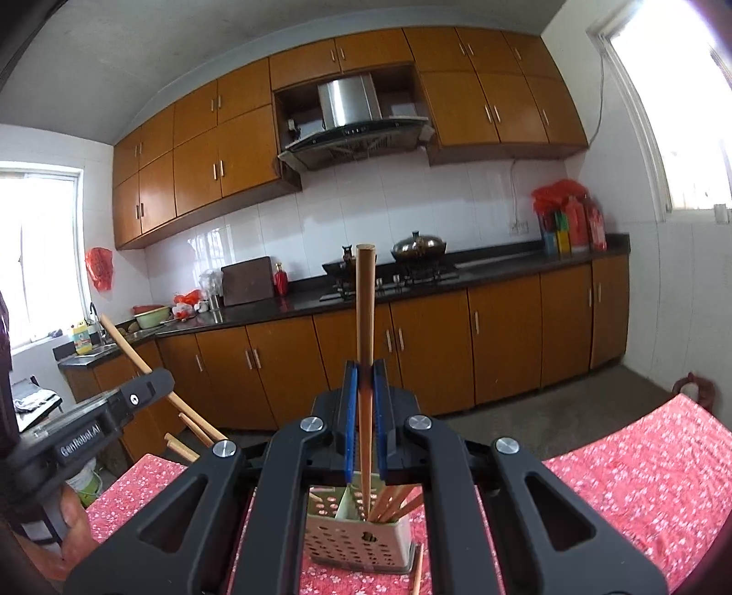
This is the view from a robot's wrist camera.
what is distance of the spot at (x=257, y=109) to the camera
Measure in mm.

1335 millimeters from the camera.

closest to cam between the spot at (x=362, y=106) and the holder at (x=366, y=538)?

The holder at (x=366, y=538), it seems.

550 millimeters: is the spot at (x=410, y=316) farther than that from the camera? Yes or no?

yes

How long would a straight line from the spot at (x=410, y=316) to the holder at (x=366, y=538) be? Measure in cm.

I'd say 112.5 centimeters.

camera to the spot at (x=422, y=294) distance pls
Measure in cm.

Its depth is about 126.5 centimeters.

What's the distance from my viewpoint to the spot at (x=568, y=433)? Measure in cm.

The camera is 95.7 centimeters from the spot at (x=568, y=433).

